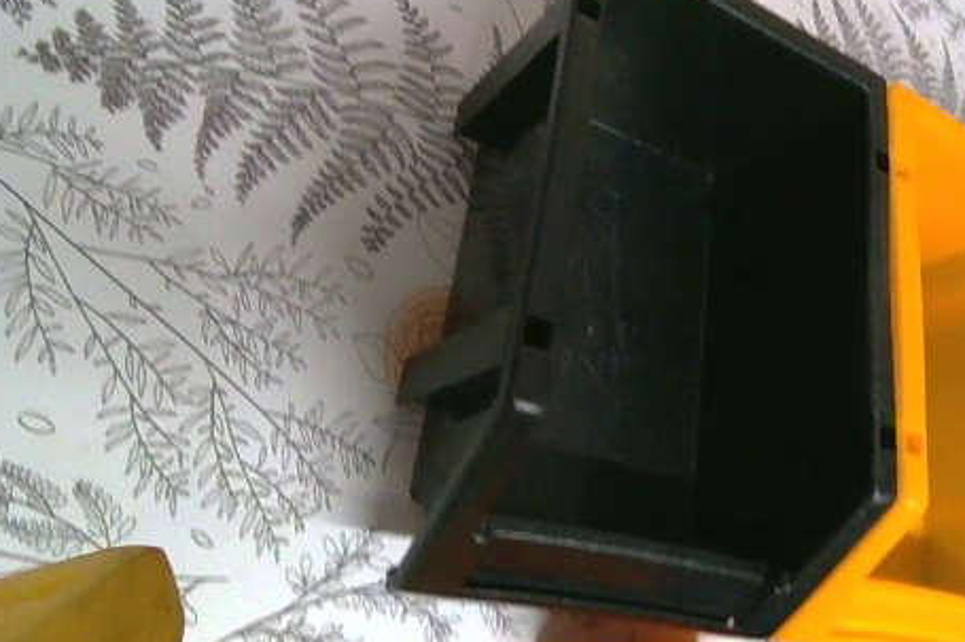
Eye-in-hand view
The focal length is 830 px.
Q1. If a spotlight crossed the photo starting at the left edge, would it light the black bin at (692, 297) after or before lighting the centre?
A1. After

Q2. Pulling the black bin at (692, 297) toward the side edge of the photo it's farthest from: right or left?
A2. Left

